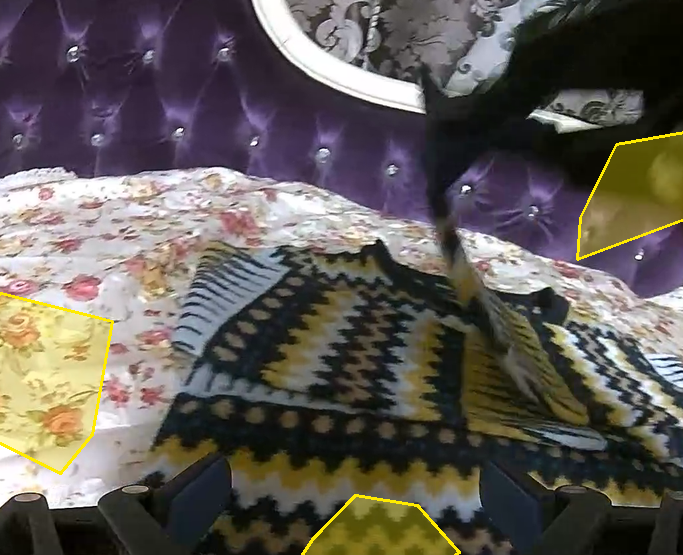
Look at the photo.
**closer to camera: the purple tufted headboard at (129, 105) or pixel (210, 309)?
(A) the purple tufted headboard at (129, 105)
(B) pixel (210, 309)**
(B) pixel (210, 309)

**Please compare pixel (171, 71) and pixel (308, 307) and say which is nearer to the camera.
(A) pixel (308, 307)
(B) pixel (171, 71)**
(A) pixel (308, 307)

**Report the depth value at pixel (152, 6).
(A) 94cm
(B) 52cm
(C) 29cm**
(B) 52cm

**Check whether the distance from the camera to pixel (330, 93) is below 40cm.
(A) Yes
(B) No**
(B) No

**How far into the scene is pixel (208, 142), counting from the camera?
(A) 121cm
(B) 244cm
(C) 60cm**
(C) 60cm

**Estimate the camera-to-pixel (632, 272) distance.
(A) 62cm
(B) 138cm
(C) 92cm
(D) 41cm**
(A) 62cm

